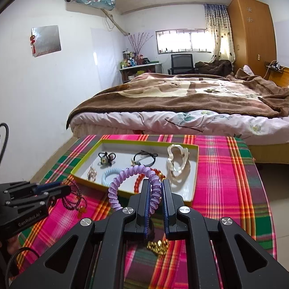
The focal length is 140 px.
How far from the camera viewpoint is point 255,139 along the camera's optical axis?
0.500m

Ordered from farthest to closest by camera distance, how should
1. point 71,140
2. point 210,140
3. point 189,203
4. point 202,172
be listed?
point 71,140 → point 210,140 → point 202,172 → point 189,203

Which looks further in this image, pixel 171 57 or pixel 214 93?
pixel 171 57

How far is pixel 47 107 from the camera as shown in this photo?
115.8 cm

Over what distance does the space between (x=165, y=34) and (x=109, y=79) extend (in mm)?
1505

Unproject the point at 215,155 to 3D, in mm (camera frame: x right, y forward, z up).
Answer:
(176, 306, -26)

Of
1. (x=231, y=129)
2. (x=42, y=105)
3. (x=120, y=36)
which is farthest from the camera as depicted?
(x=120, y=36)

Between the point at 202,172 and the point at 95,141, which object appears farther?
the point at 95,141

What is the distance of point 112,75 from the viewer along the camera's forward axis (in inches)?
86.43

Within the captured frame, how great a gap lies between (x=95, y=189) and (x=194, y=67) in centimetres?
266.9

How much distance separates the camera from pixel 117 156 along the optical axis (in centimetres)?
36.8

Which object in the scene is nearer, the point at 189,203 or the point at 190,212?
the point at 190,212

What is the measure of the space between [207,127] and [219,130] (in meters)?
0.059

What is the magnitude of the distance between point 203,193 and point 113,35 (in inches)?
113.70

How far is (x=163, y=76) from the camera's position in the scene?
1.743 meters

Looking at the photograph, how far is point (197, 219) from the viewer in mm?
64

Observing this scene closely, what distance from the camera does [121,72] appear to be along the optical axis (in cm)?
243.1

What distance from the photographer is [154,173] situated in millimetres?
122

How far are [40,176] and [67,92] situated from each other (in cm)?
101.0

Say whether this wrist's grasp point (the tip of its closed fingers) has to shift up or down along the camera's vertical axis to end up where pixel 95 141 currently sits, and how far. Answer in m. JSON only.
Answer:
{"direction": "up", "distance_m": 0.052}

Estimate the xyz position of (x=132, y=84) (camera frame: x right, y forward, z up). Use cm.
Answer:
(-11.2, 115.3, 54.5)

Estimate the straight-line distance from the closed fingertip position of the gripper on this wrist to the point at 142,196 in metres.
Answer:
0.035

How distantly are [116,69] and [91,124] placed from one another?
1962 millimetres

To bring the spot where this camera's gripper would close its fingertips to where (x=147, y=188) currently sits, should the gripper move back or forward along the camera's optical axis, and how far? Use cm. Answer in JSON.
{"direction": "back", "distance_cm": 2.1}

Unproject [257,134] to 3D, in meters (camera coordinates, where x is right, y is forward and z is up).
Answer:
(0.537, 0.488, 0.056)

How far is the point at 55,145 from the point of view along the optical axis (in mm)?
1323

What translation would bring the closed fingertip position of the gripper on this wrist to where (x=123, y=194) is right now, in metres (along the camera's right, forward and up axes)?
(-0.050, 0.113, -0.051)
